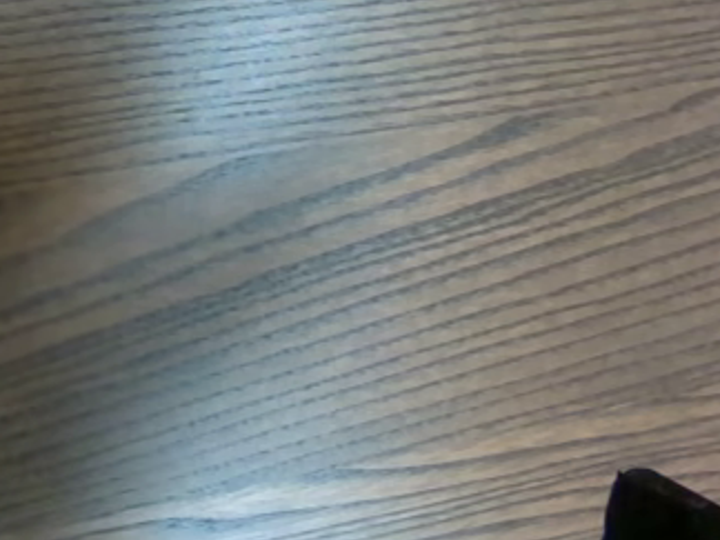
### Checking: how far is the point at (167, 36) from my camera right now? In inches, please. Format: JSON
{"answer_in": 8.6}

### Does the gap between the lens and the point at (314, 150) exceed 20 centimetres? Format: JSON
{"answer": true}

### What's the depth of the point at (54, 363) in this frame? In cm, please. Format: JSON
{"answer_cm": 23.3}

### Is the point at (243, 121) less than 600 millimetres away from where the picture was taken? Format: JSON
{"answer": true}

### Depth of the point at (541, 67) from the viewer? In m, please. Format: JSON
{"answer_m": 0.256}

